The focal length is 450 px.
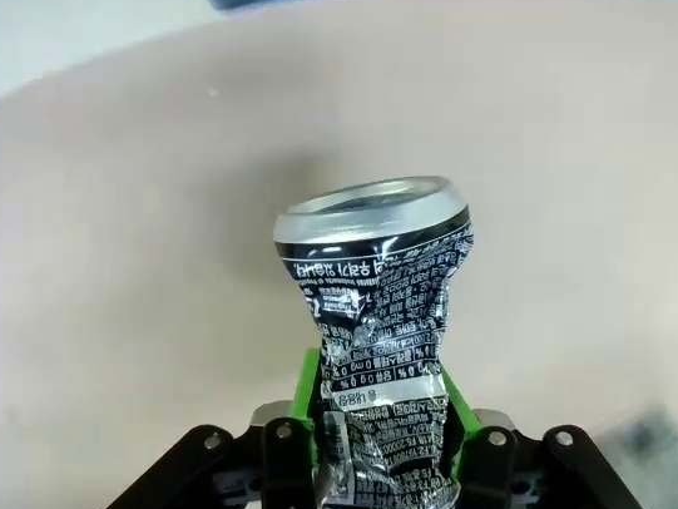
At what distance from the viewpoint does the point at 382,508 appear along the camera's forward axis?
0.354 ft

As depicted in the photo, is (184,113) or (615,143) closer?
(184,113)

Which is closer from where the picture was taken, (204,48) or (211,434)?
(211,434)

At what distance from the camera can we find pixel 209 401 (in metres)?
0.224

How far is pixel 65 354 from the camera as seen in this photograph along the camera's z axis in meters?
0.207

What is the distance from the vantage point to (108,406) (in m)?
0.218

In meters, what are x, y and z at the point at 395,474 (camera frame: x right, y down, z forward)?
(0.015, 0.058, 0.111)

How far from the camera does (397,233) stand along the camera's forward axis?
0.105 metres

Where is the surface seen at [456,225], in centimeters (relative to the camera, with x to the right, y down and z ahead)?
(2.9, -0.7, 10.9)

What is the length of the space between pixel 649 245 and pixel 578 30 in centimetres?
13.6

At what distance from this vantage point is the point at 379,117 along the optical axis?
0.651 feet

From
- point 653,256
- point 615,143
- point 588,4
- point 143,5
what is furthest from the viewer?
point 653,256

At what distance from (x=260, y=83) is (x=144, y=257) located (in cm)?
9.6

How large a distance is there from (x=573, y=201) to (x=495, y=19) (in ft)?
0.339

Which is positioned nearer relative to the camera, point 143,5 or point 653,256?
point 143,5

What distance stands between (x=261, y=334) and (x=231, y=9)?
0.505ft

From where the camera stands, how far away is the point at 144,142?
188 mm

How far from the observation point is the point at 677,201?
0.232 metres

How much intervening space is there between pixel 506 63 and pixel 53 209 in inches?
9.08

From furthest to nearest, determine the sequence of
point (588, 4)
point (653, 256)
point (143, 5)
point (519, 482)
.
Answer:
point (653, 256) > point (588, 4) > point (143, 5) > point (519, 482)

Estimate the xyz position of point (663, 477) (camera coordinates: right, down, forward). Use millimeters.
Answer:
(218, 147, 222)

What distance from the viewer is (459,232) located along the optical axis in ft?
0.360

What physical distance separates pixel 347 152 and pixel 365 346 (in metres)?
0.110
